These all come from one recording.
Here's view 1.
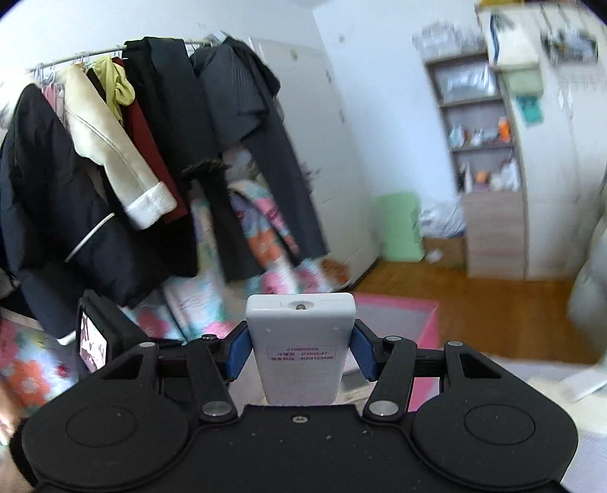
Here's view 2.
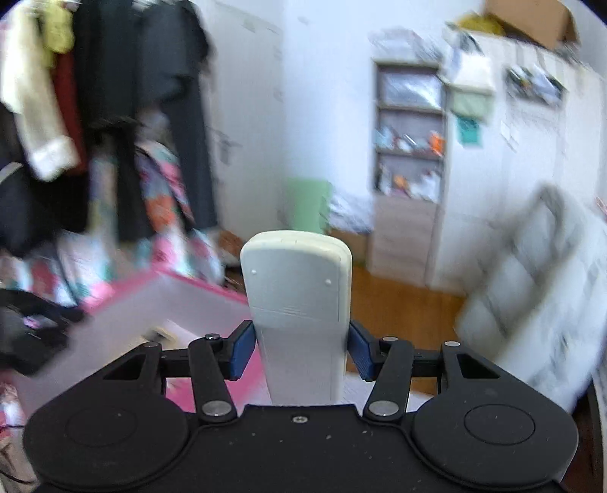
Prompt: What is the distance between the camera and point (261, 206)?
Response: 2.20 m

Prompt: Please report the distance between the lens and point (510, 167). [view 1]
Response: 1.32 m

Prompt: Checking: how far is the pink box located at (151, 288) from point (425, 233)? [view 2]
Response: 1.70 m

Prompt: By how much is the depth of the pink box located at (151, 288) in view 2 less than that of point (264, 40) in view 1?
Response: 1.09 m

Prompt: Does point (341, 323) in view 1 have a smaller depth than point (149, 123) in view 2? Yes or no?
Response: Yes

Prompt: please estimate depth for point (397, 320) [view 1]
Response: 0.33 m

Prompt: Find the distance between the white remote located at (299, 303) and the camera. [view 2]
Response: 0.11 m

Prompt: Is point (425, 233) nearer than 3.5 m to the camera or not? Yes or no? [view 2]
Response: Yes

